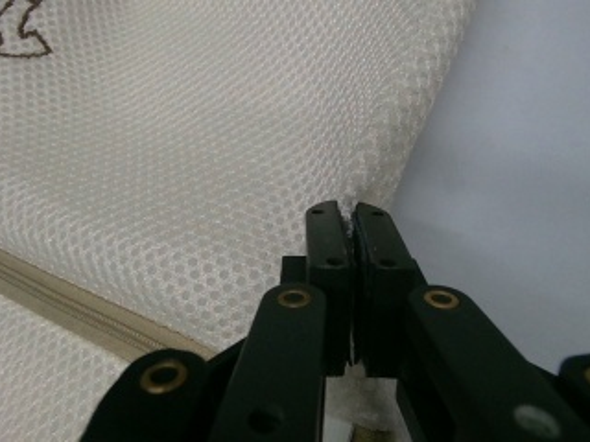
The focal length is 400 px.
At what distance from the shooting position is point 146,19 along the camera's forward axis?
18.5cm

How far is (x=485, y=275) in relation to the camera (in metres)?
0.12

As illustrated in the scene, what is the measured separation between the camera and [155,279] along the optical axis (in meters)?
0.12

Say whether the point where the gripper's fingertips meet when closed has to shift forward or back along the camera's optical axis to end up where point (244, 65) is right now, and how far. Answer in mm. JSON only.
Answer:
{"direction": "forward", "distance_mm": 56}

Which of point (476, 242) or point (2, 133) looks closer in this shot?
point (476, 242)

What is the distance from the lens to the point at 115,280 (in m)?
0.13

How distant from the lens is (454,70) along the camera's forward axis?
14.3 cm

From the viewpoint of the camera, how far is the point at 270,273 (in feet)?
0.36

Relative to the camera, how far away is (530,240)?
0.12m

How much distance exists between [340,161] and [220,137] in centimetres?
5.6

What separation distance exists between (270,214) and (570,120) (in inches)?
4.06

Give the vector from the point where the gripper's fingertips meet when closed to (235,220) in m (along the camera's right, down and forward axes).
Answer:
(-0.032, -0.007, 0.016)

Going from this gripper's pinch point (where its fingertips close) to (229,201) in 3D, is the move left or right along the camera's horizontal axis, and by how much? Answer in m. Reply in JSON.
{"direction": "left", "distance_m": 0.034}

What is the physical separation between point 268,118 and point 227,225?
2.04 inches

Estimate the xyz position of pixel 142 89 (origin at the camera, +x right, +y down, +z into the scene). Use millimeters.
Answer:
(-65, -57, 175)

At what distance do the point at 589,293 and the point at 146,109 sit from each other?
172mm

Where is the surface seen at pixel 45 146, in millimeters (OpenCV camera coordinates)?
(-101, -30, 165)

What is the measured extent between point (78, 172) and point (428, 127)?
132 millimetres

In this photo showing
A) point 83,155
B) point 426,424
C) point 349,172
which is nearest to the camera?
point 426,424

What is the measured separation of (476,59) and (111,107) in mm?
147

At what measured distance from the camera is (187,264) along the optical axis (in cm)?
11.7

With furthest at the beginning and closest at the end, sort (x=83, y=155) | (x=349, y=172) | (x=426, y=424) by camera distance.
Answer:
1. (x=83, y=155)
2. (x=349, y=172)
3. (x=426, y=424)

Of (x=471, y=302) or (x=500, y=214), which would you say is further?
(x=500, y=214)

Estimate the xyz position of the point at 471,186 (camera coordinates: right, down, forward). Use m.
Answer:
(0.057, -0.011, 0.126)

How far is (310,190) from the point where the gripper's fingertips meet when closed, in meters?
0.02

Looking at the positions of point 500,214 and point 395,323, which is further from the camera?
point 500,214

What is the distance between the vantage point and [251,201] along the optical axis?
0.13 meters
